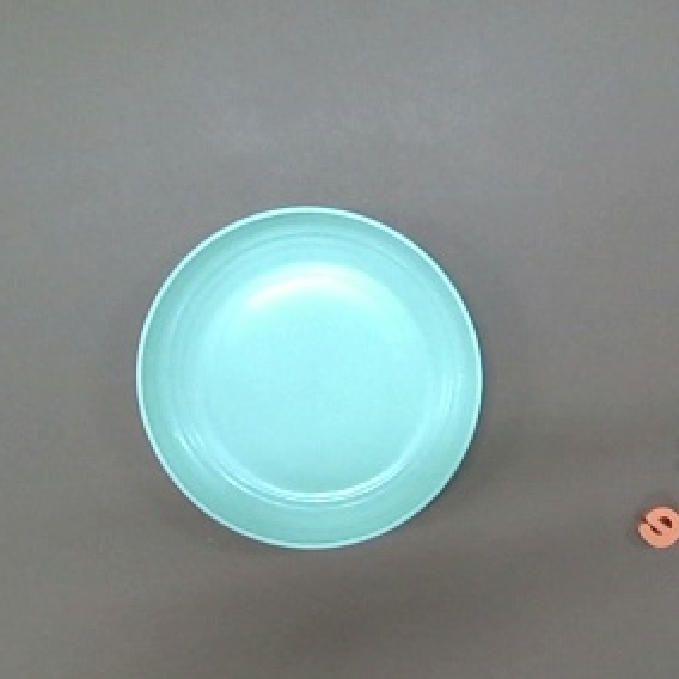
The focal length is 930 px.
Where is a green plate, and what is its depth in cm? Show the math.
Position in the image: (307, 364)
Endpoints: (137, 378), (481, 378)
Apparent size = 481 - 137 = 344 px
Physical size ≈ 19.7 cm
Distance from the camera = focal length · physical size / apparent size = 930 · 19.7 / 344 = 53.3 cm
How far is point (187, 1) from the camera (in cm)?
52.0
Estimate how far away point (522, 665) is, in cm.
59.0
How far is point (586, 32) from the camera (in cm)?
53.2
